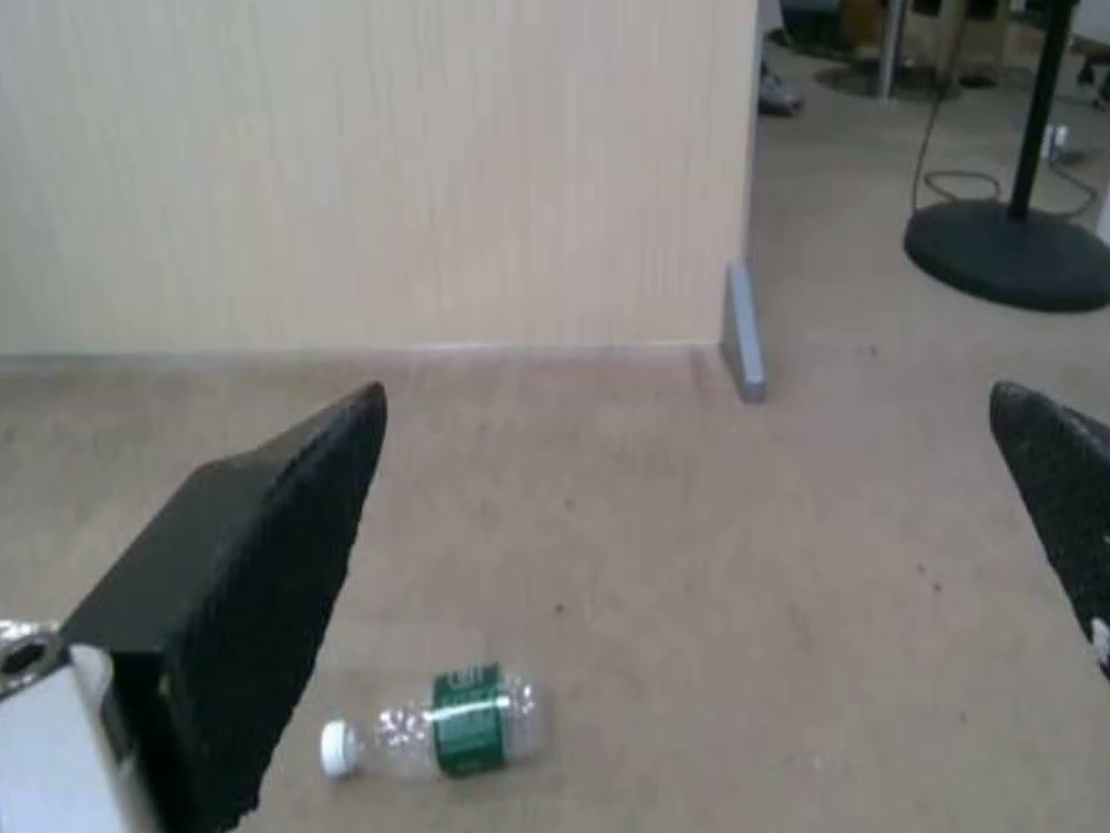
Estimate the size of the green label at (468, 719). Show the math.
True span ≈ 5.3 cm
Edges: (432, 722), (499, 718)
Span in pixels = √((499 - 432)² + (722 - 718)²) = 67 px
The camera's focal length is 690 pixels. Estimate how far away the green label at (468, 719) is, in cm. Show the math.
Depth = focal length · true span / span in pixels = 690 · 5.3 / 67 = 54.6 cm
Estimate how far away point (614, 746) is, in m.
0.570
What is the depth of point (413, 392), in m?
0.968
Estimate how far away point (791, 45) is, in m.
3.330
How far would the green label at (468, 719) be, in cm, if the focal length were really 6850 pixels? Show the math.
Depth = focal length · true span / span in pixels = 6850 · 5.3 / 67 = 541.9 cm
